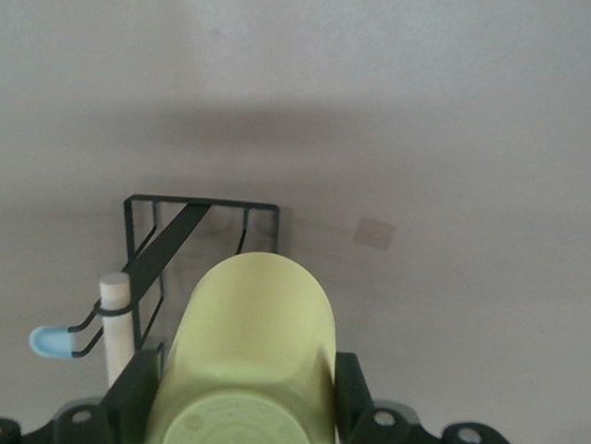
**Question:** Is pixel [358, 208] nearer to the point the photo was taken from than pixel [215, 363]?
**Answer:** no

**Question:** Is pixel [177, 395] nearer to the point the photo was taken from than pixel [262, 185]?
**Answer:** yes

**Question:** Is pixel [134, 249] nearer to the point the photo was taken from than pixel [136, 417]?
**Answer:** no

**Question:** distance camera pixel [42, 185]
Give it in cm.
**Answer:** 38.3 centimeters

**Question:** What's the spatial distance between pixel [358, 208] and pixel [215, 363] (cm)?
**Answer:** 25.7 centimeters

